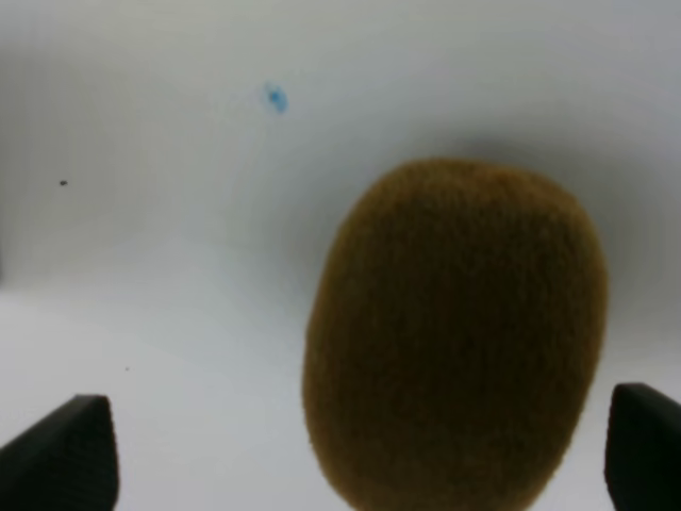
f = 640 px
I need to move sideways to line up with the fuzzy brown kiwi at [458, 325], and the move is 15 millimetres right.
